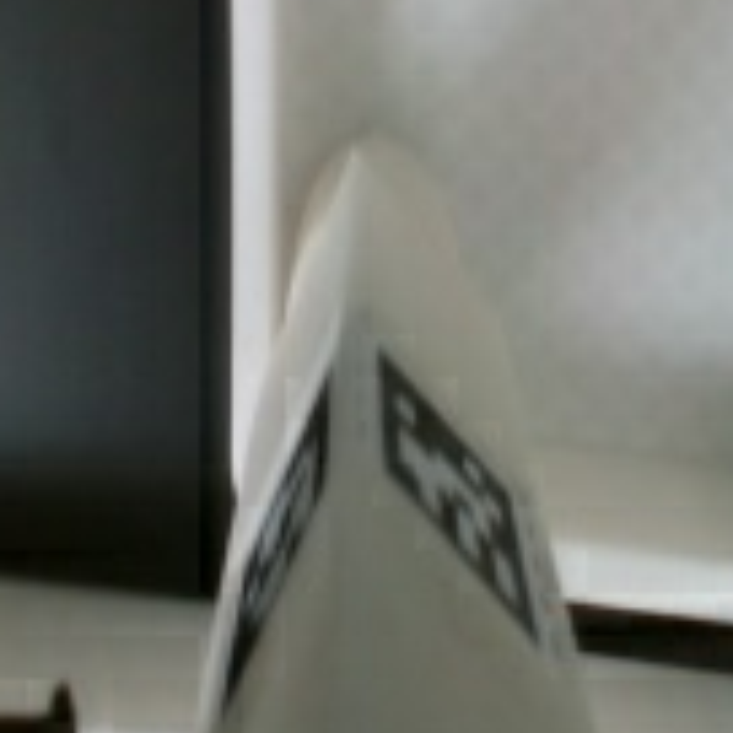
Input: Check whether the distance from the camera to the surface at (724, 191) exceeds 70 millimetres.
Output: Yes
Input: Estimate how far from the lens the surface at (331, 67) is.
Output: 163 millimetres
Input: Depth reading at the surface at (455, 541)?
Output: 86 millimetres
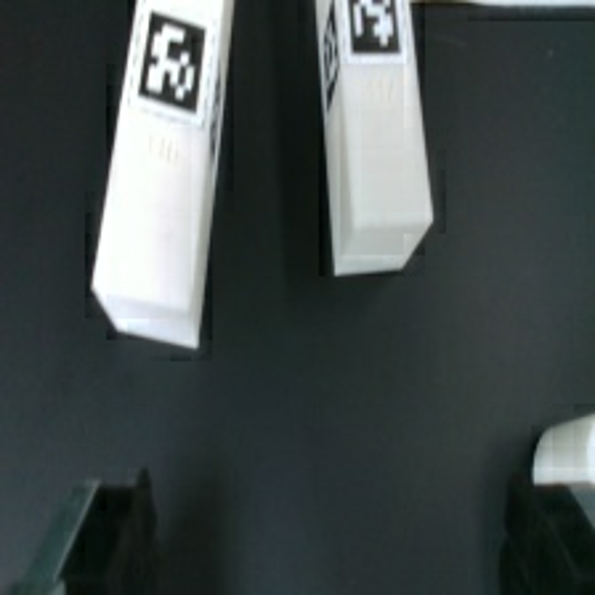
Input: Check whether the distance from the camera to the surface at (35, 187) exceeds 300 millimetres.
Output: No
Input: Estimate how far from the lens the surface at (237, 62) is.
Output: 190 millimetres
Input: Depth reading at the surface at (49, 38)?
Output: 179 millimetres
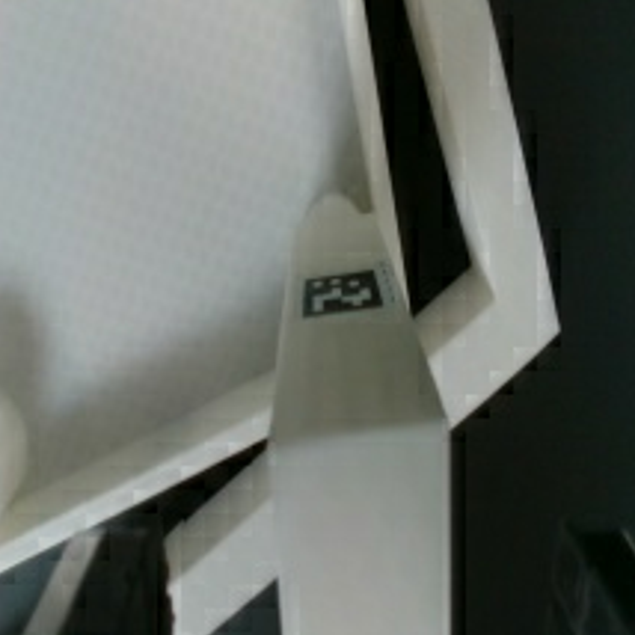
Input: Check whether the distance from the camera to the surface at (333, 176) exceeds 330 millimetres.
Output: No
Input: Estimate how far from the lens the surface at (428, 491) is.
Output: 78 millimetres
Input: Depth reading at the surface at (84, 31)?
Output: 185 millimetres
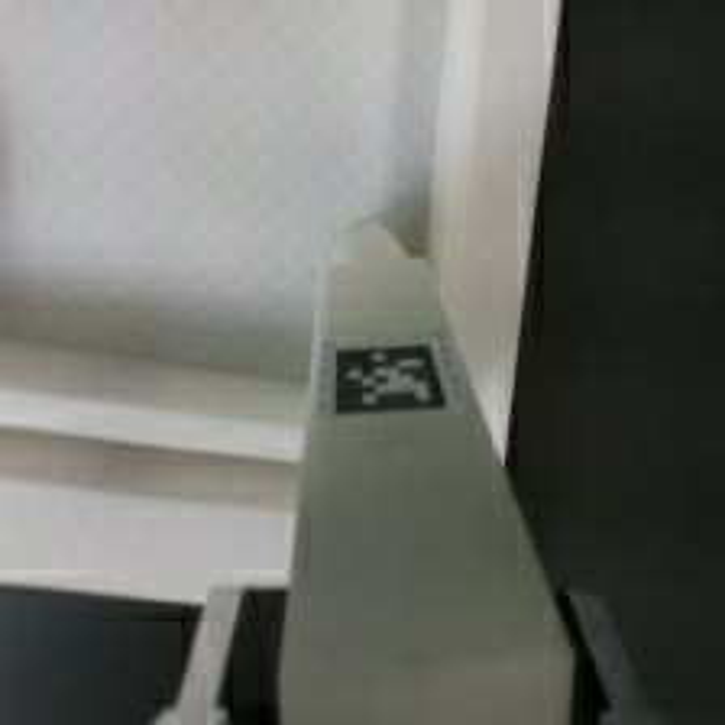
Input: Check whether the distance from the camera to the surface at (244, 477) exceeds 400 millimetres.
Output: No
Input: Estimate how far from the lens the surface at (613, 419) is.
Output: 197 millimetres
Input: Depth reading at the surface at (69, 234)?
Output: 169 millimetres
